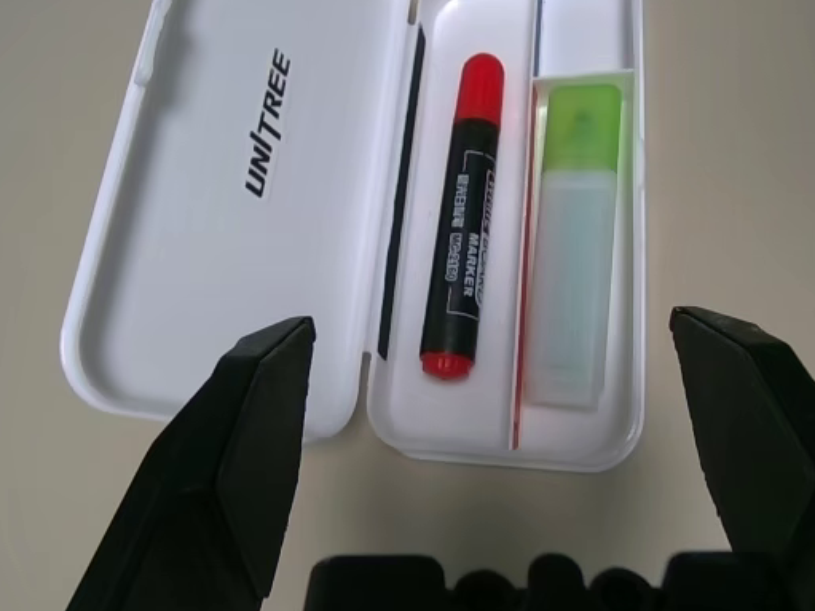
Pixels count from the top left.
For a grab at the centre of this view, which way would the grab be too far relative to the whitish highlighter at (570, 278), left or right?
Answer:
Left.
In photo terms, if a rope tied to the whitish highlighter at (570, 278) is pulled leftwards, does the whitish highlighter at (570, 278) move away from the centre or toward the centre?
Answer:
Toward the centre.
